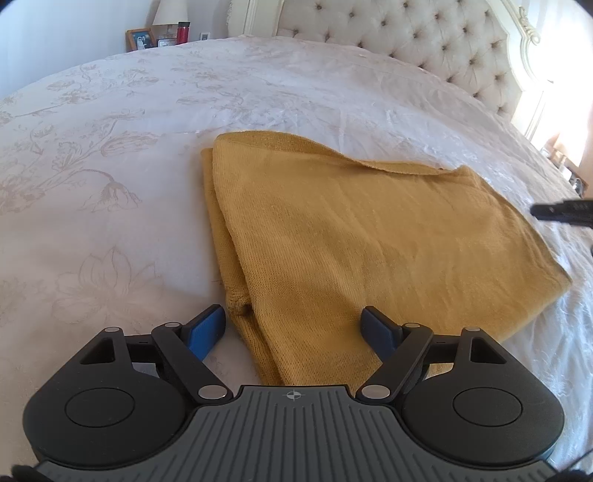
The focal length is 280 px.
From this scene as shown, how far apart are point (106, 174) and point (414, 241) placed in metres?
0.242

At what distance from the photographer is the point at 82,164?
0.593ft

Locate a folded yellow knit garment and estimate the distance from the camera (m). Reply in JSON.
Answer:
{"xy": [370, 241], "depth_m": 0.174}

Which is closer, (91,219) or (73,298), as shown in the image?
(73,298)

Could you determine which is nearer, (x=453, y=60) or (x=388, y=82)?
(x=388, y=82)

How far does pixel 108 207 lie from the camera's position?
0.158 meters

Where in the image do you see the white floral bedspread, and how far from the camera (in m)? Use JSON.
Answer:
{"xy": [111, 167], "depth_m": 0.186}

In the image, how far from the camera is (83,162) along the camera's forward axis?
0.600ft

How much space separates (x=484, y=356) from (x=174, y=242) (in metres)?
0.164

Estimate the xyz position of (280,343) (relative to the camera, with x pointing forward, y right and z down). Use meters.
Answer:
(0.116, -0.006, 0.042)

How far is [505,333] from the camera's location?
144 millimetres

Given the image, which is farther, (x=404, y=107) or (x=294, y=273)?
(x=404, y=107)

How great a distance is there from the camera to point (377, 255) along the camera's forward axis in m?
0.168

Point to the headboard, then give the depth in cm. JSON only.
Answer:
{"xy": [426, 37], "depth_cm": 86.9}

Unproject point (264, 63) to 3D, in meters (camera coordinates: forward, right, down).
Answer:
(0.641, -0.080, -0.514)

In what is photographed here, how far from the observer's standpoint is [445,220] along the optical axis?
21.5 cm

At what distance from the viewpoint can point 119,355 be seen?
0.070 m

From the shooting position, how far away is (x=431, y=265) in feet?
0.571

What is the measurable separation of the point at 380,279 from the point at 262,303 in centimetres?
7.0

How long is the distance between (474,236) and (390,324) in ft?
0.543
